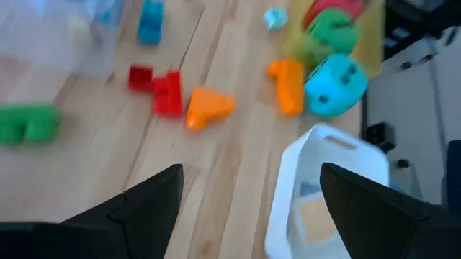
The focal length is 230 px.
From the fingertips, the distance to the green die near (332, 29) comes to fifteen inches.
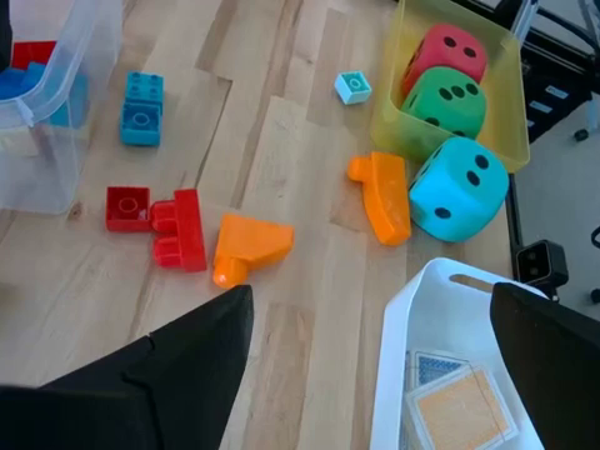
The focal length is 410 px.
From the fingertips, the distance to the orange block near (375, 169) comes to thirteen inches.
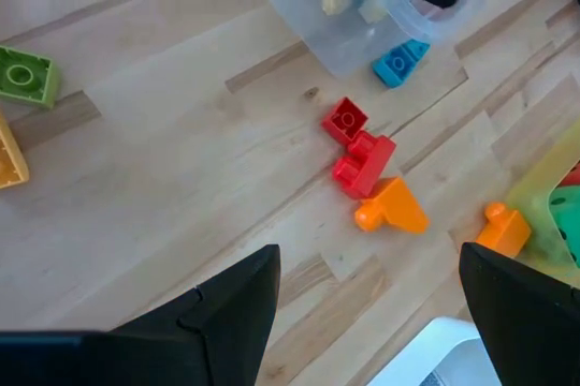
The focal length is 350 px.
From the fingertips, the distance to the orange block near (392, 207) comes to nine inches.
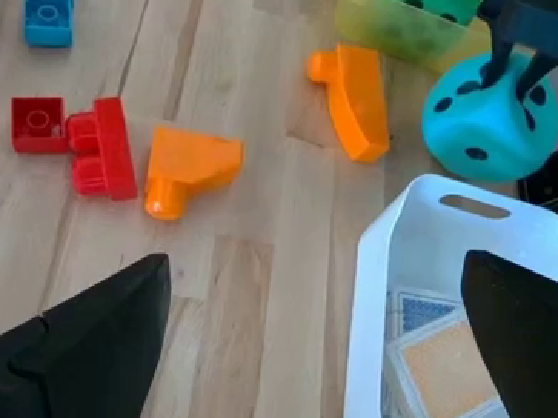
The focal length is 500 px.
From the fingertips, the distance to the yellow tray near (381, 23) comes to fifteen inches.
